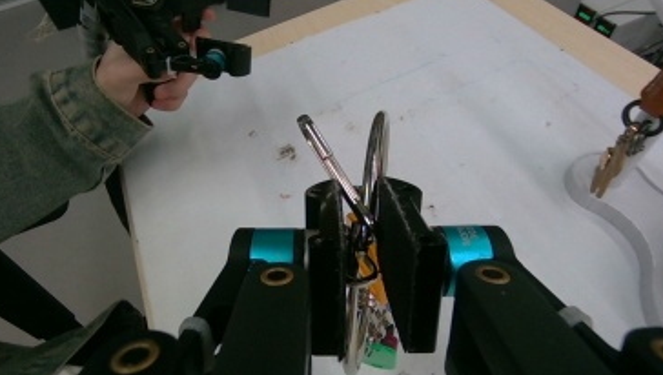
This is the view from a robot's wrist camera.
Query: camera to the point at (95, 44) longer than camera to the point at (15, 35)? Reply YES or NO.
Result: NO
Query: How far away from the viewer does the point at (642, 101) sit in cm? Digits only.
Result: 26.5
Query: How far off is the point at (392, 124) from the point at (314, 153) in cm? Digits only.
Result: 8.9
Query: Give me the depth of the point at (314, 153). Report lengths in cm. Digits only.
Result: 41.1
Query: Depth ordering question: the point at (392, 124) in front of the point at (636, 10) relative to the camera? Reply YES or NO.
Result: YES
